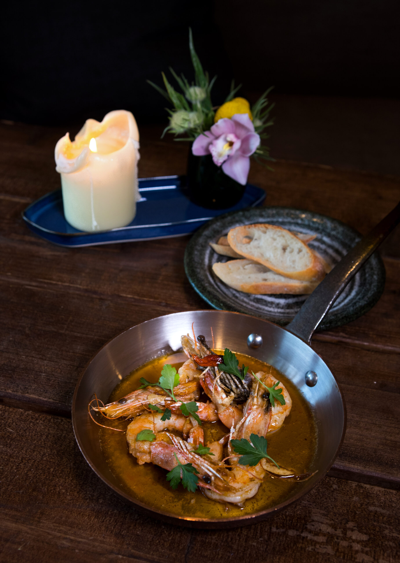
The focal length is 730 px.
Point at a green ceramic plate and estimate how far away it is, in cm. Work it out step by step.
Position in the image: (284, 303)
Edges: (184, 256), (384, 278)
Apparent size = sqrt((384 - 184)^2 + (278 - 256)^2) = 201 px
Actual size ≈ 18.4 cm
Distance from the camera = focal length * actual size / apparent size = 730 * 18.4 / 201 = 66.8 cm
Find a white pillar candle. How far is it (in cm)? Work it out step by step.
Position in the image: (101, 173)
Edges: (92, 230), (110, 112)
Apparent size = sqrt((110 - 92)^2 + (230 - 112)^2) = 119 px
Actual size ≈ 11.5 cm
Distance from the camera = focal length * actual size / apparent size = 730 * 11.5 / 119 = 70.5 cm
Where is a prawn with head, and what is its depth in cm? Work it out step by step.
Position in the image: (150, 397)
Edges: (94, 410), (198, 388)
Apparent size = sqrt((198 - 94)^2 + (410 - 388)^2) = 106 px
Actual size ≈ 7.8 cm
Distance from the camera = focal length * actual size / apparent size = 730 * 7.8 / 106 = 53.7 cm
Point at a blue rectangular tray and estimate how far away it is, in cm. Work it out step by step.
Position in the image: (148, 218)
Edges: (28, 226), (263, 199)
Apparent size = sqrt((263 - 28)^2 + (226 - 199)^2) = 237 px
Actual size ≈ 24.3 cm
Distance from the camera = focal length * actual size / apparent size = 730 * 24.3 / 237 = 74.8 cm
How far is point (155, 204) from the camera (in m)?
0.784
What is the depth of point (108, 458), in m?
0.513
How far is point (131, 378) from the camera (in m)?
0.571
